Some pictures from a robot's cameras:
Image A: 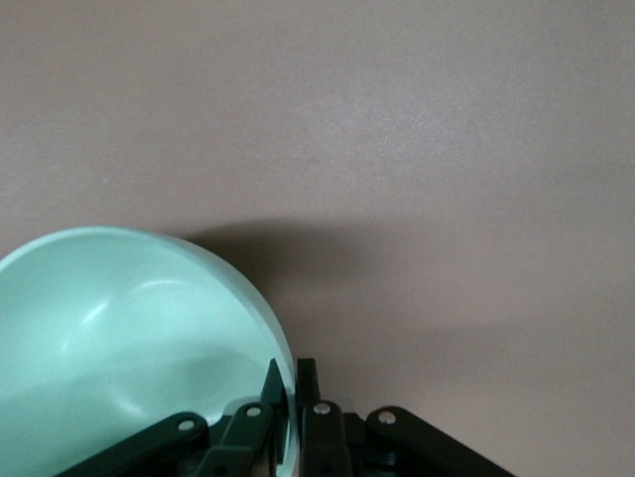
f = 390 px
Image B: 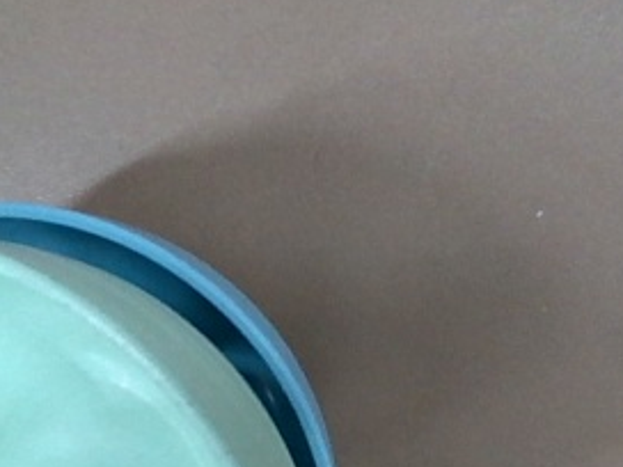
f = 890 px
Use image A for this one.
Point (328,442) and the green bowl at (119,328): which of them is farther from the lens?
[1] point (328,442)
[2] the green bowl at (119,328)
[2]

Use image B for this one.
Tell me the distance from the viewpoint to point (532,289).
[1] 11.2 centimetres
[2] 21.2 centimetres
[2]

